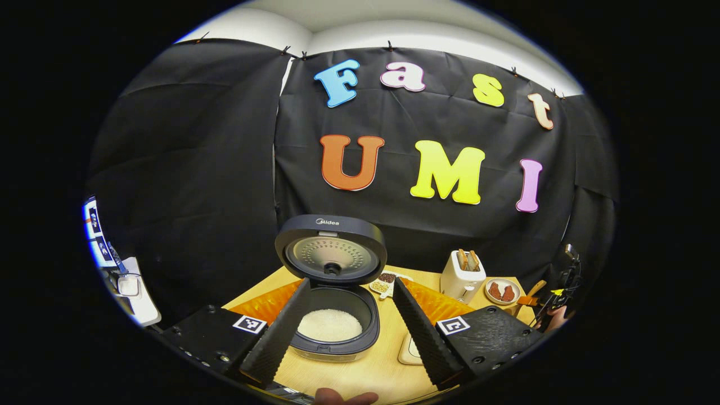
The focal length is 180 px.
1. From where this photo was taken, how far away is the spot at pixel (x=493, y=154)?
63 cm.
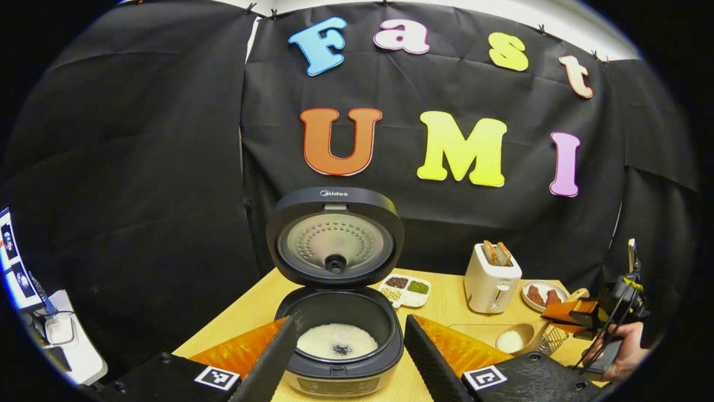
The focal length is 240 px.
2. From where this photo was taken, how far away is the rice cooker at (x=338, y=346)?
38 cm.
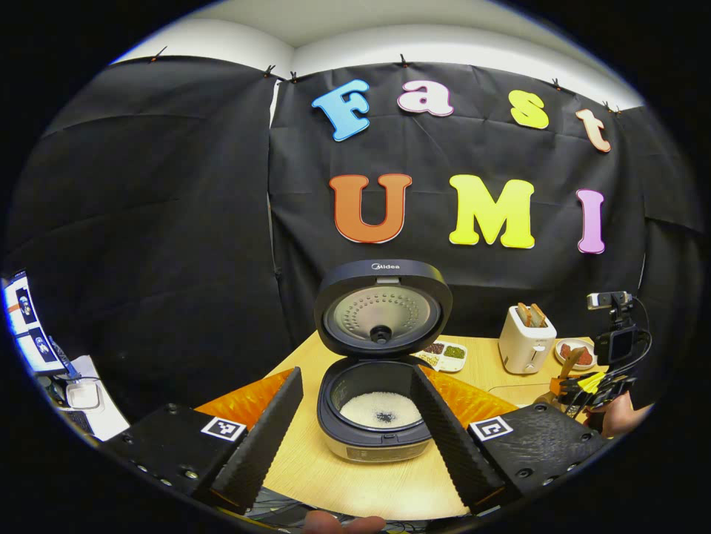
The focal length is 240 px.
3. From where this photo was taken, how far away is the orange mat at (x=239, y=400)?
9 cm.
